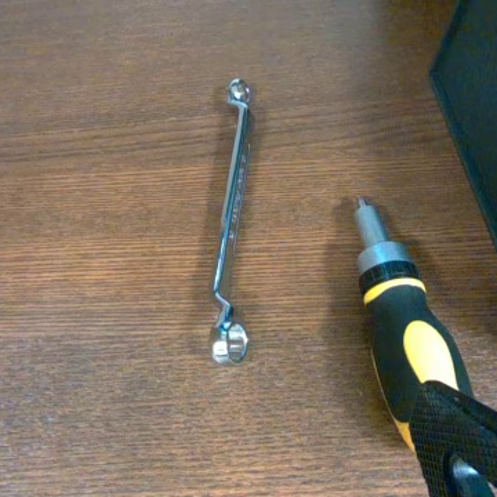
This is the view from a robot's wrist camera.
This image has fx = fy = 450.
How far is the yellow-and-black screwdriver displaced sideways from the gripper fingers? Tell me briefly.
Close to 7.6 cm to the right.

How far apart sideways are the gripper tips and the silver wrench, and in what direction? Answer in a sentence.
That's 1.1 cm to the right.

Question for the scene: gripper goes 3 cm ahead in its facing direction — is the yellow-and-black screwdriver still beyond it? True or false?
True.

Give me the range from the camera to the silver wrench. Answer in a sentence.
The depth is 19.3 cm.

